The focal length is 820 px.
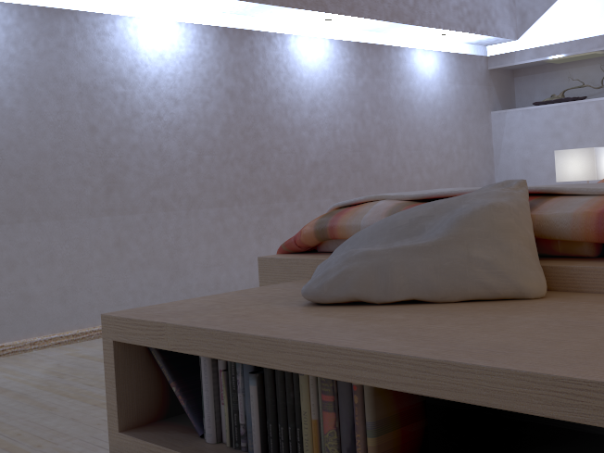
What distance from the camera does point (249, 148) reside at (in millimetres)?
3840

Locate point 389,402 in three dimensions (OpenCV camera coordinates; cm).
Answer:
(14, 29, 137)

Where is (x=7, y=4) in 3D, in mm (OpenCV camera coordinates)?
(-1101, -832, 3013)

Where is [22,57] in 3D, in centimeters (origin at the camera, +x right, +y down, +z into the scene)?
(-106, -64, 306)

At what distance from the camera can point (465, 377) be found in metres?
1.10

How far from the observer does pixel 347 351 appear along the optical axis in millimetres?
1255

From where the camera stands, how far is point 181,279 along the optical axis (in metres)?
3.56

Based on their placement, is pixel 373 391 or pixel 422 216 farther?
pixel 422 216

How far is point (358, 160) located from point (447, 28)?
36.8 inches

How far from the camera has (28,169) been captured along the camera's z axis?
121 inches

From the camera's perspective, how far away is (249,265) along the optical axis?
3.84 metres

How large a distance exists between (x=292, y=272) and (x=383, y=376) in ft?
3.53

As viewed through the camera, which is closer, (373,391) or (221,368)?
(373,391)

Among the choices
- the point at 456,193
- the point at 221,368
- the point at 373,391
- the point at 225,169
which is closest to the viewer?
the point at 373,391

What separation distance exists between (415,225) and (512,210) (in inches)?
8.1

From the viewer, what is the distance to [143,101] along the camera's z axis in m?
3.43

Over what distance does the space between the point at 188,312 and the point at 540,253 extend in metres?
0.80

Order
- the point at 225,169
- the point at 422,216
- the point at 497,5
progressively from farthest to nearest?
the point at 497,5 > the point at 225,169 > the point at 422,216

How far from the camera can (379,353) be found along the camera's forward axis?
47.6 inches

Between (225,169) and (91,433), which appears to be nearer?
(91,433)

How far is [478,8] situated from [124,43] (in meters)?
2.33

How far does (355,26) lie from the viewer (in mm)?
4274

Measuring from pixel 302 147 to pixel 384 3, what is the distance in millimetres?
875
